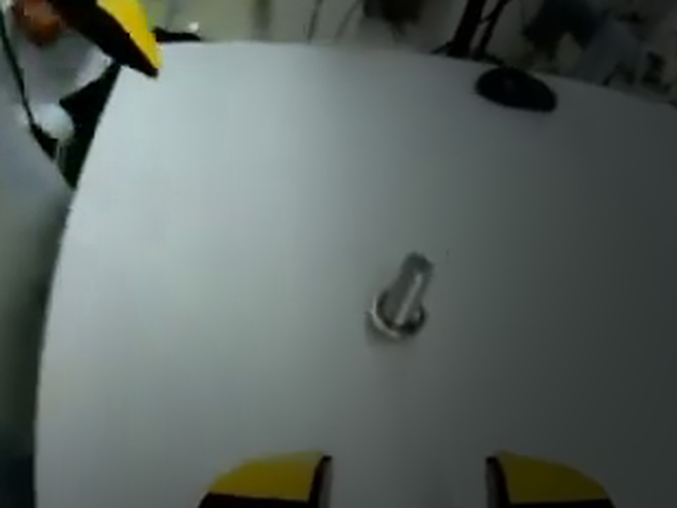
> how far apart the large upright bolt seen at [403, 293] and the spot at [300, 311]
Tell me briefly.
My estimate is 0.072 metres.
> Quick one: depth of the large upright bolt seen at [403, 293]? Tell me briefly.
Somewhere near 0.280 metres.
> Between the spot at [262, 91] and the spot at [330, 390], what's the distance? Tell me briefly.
Close to 0.325 metres.
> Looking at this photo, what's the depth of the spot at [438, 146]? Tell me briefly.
It's about 0.449 metres away.
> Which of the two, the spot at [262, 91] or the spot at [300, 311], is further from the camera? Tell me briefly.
The farther one is the spot at [262, 91].
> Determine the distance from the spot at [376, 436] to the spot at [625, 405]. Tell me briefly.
They're about 0.195 metres apart.
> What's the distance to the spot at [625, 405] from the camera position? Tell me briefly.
Somewhere near 0.289 metres.
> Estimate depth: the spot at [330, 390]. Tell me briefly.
Roughly 0.275 metres from the viewpoint.
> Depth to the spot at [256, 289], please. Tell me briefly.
I'd estimate 0.313 metres.
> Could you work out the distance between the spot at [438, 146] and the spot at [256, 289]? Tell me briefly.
It's about 0.245 metres.
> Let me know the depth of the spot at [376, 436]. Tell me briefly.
About 0.260 metres.
